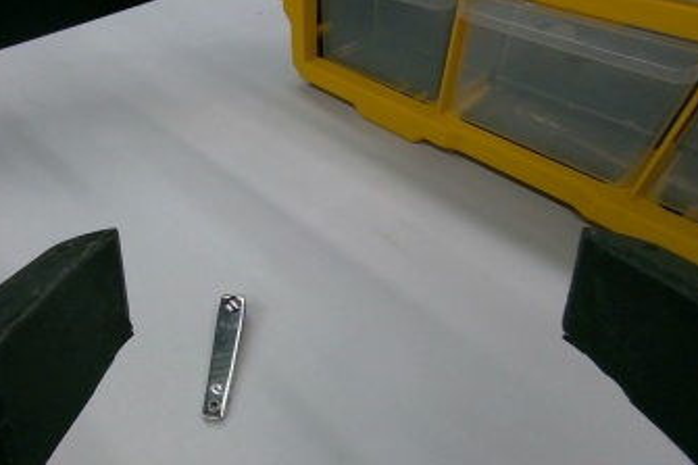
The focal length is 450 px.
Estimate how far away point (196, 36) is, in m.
0.46
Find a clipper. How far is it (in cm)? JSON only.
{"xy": [223, 355], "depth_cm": 20.2}
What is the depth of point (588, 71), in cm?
22.8
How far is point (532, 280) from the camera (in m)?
0.23
